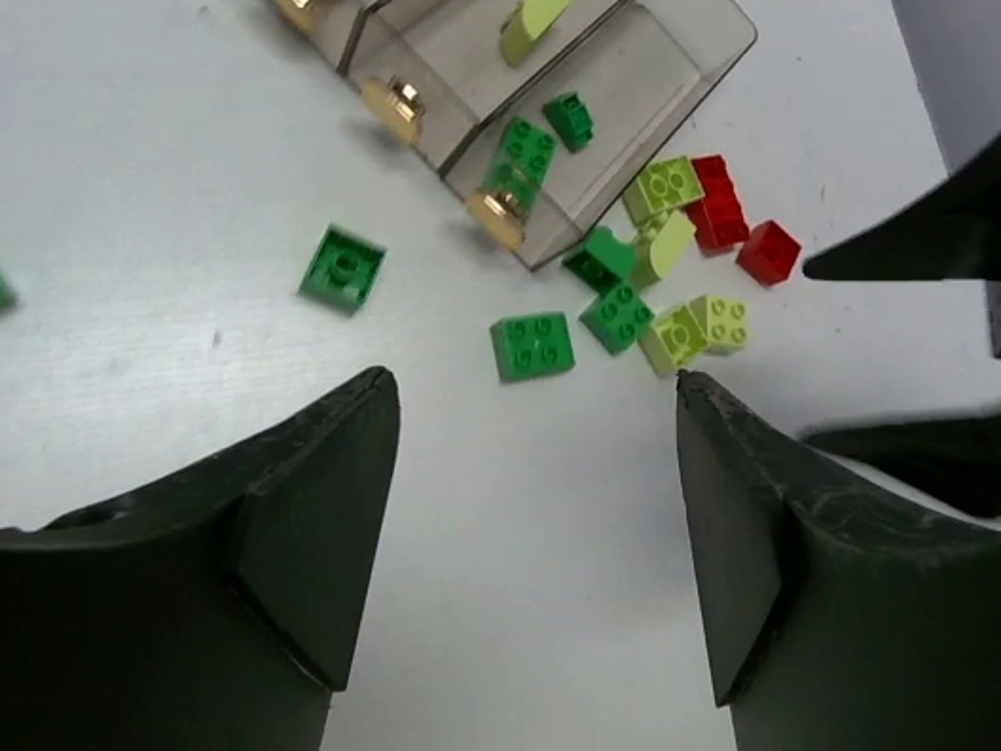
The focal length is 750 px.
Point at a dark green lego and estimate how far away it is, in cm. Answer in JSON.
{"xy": [617, 319], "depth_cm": 44.4}
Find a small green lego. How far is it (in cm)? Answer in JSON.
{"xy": [531, 344], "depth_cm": 41.4}
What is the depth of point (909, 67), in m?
0.675
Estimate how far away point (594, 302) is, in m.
0.455
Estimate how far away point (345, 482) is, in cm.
11.3
